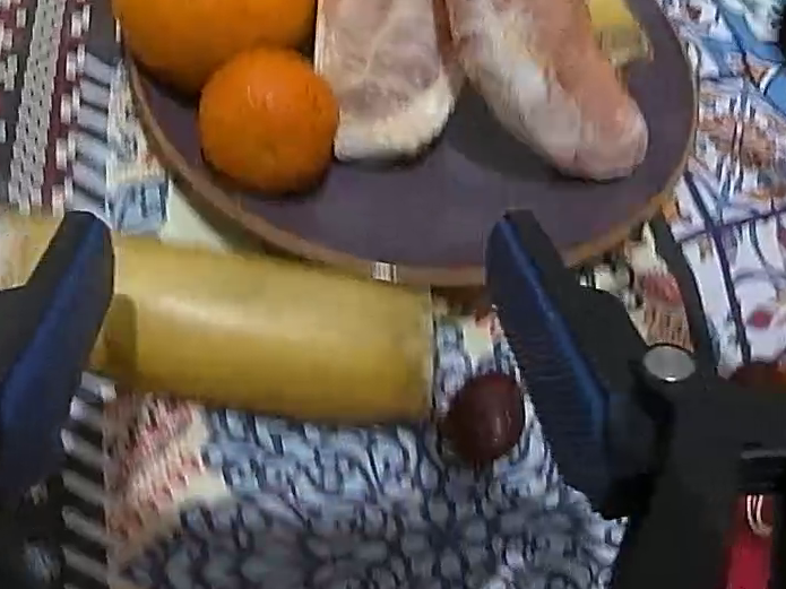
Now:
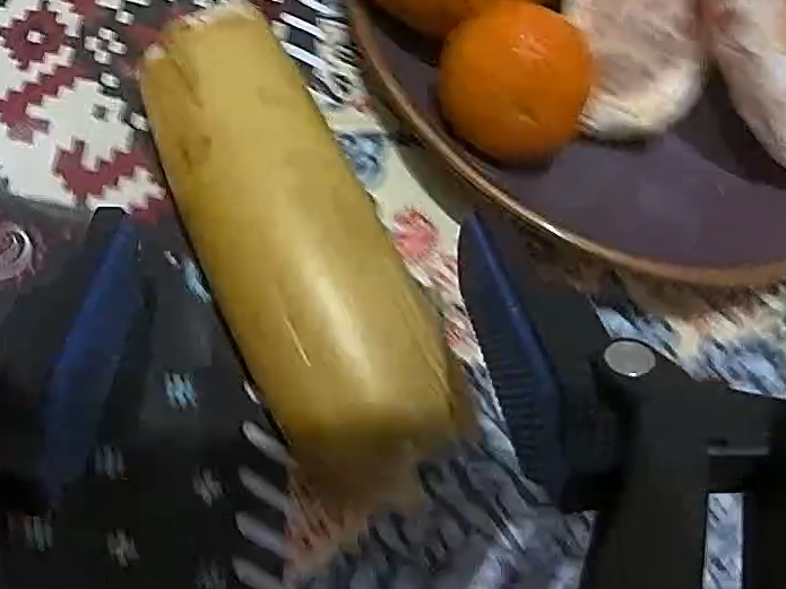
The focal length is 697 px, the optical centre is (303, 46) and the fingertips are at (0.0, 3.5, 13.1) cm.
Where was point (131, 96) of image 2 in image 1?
out of view
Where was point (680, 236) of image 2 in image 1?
[450, 243]
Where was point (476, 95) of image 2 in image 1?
[224, 141]
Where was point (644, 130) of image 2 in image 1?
[399, 151]
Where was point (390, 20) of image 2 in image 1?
[162, 82]
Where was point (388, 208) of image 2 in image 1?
[170, 245]
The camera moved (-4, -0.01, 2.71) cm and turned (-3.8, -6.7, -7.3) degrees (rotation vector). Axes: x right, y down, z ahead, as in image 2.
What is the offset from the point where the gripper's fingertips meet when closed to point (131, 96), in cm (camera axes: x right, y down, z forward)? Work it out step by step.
In image 1: out of view, so can't triangulate
Depth by eye ≈ 16.7 cm
Right of the camera = (x − centre x) × depth ÷ focal length = (131 − 303) × 16.7 ÷ 697 = -4.1 cm
Down from the camera = (y − centre y) × depth ÷ focal length = (96 − 46) × 16.7 ÷ 697 = 1.2 cm
Offset = (right, down, depth) − fingertips = (-4.1, 1.2, 16.7) − (0.0, 3.5, 13.1) = (-4.1, -2.3, 3.6) cm
Would closing now pinch that exact spot? no
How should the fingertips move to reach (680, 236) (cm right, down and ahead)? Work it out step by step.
In image 1: (450, 243)
Lens distortion: too large to triangulate
Depth by eye ≈ 14.7 cm
Right of the camera ≈ 9.1 cm
Down from the camera ≈ 4.6 cm
Offset = (right, down, depth) − fingertips = (9.1, 4.6, 14.7) − (0.0, 3.5, 13.1) = (9.1, 1.1, 1.6) cm
Would closing now pinch that exact spot? no
